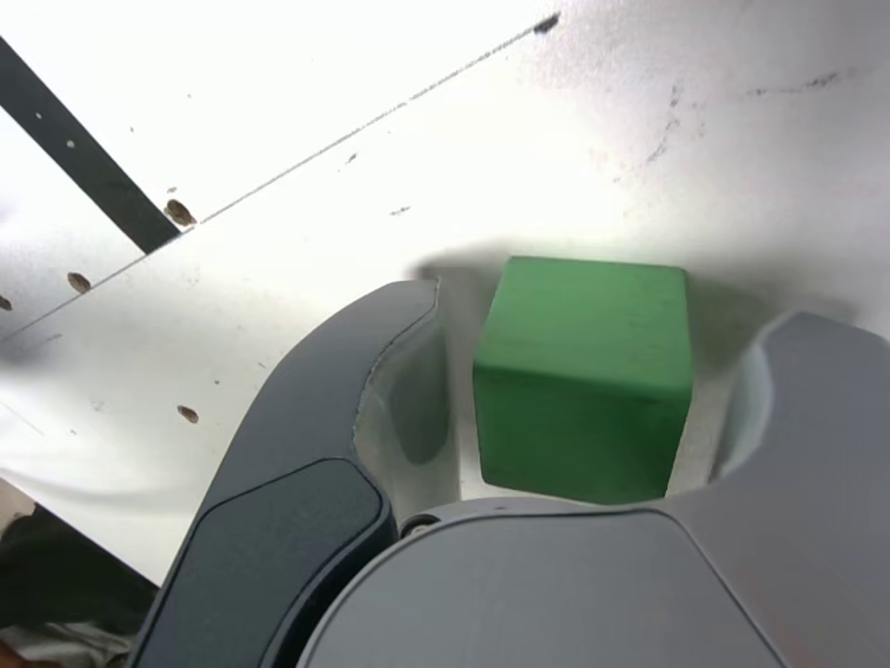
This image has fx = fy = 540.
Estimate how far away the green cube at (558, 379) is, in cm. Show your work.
Real size ~ 4.0 cm
Edge pixels: (472, 374), (692, 388)
Apparent size = sqrt((692 - 472)**2 + (388 - 374)**2) = 220 px
Depth = focal length * real size / apparent size = 540 * 4.0 / 220 = 9.8 cm
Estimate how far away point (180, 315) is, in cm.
18.5
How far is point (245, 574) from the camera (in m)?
0.064
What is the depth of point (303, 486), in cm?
7.3
